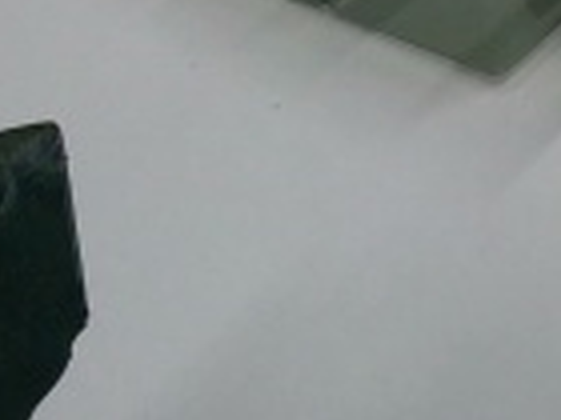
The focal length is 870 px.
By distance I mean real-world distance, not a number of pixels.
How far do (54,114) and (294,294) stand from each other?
0.102m

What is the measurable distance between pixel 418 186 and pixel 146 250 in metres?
0.064

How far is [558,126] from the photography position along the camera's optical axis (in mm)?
197

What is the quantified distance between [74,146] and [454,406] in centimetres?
12.9

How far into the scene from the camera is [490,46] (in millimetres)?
204

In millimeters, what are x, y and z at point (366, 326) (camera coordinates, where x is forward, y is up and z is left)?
(173, -23, -18)

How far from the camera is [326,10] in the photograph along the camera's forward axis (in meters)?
0.253

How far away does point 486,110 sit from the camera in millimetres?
208

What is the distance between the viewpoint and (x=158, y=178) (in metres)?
0.220

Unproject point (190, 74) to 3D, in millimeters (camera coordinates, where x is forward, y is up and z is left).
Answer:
(247, 38, 24)

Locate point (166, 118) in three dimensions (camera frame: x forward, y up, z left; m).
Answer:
(0.236, 0.024, 0.029)

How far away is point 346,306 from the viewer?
17.7 centimetres

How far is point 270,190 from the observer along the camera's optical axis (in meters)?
0.207

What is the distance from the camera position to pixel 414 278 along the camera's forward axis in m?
0.178

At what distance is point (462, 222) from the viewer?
0.185m

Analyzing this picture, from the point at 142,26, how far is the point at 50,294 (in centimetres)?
19.0
